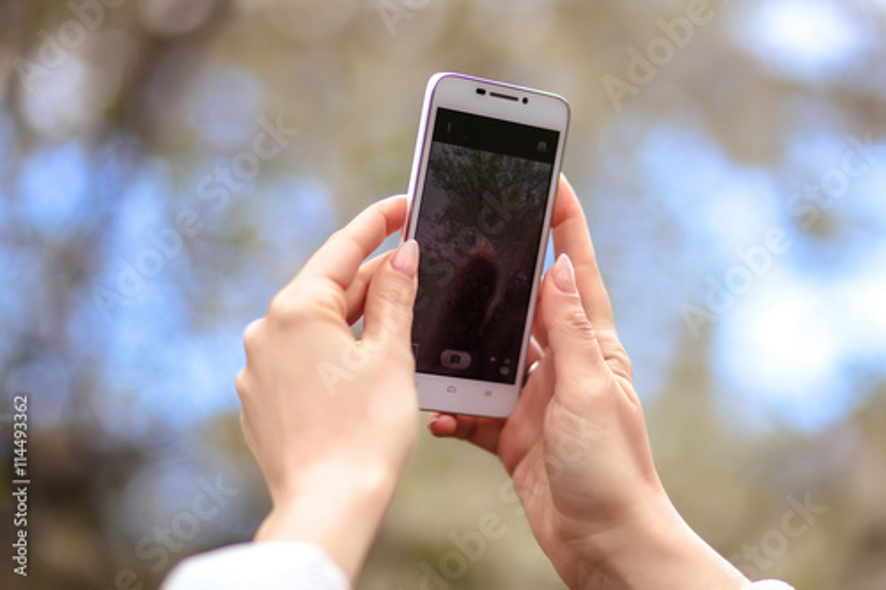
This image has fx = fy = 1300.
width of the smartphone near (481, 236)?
5.9cm
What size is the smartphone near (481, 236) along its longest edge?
13.8cm
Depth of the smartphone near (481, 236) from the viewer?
53.0cm
